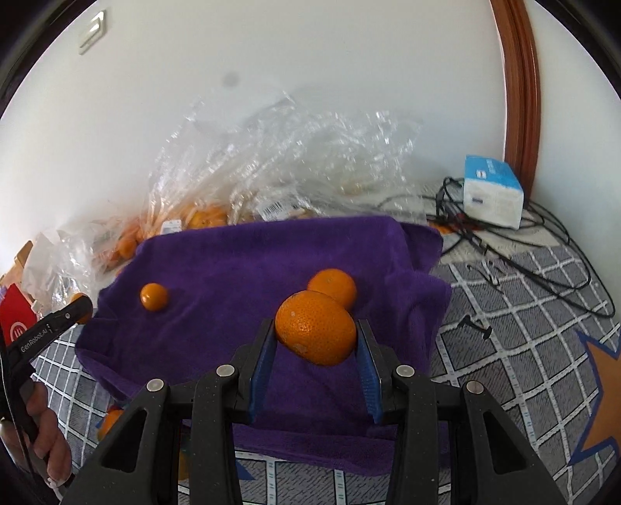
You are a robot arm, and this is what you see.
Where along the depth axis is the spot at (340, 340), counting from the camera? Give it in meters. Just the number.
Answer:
0.098
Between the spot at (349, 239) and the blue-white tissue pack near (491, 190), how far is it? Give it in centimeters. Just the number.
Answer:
20.2
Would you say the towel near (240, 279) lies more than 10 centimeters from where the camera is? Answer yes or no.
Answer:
yes
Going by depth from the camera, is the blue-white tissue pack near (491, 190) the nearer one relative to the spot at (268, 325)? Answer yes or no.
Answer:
no
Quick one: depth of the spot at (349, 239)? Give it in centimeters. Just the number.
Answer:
23.7
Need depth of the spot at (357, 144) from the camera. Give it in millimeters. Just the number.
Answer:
273
